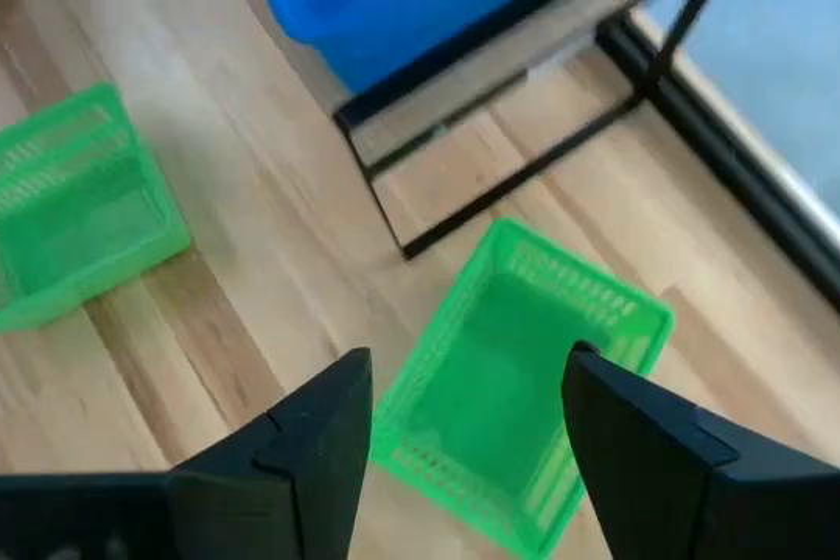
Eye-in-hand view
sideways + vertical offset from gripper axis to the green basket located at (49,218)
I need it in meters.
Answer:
Move the gripper 0.286 meters to the left and 0.030 meters down.
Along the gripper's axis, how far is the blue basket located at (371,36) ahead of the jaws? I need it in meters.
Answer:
It's 0.083 meters.
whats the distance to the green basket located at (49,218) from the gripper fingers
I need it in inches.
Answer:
Looks like 15.3 inches.
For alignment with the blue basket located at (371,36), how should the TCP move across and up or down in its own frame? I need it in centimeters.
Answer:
The in-plane displacement from the gripper axis to the blue basket located at (371,36) amounts to 2.8 centimeters to the left and 7.3 centimeters up.
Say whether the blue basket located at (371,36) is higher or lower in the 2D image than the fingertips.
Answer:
In the 2D image, the blue basket located at (371,36) appears higher than the fingertips.
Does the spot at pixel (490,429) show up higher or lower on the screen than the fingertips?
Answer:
The spot at pixel (490,429) is lower in the image.
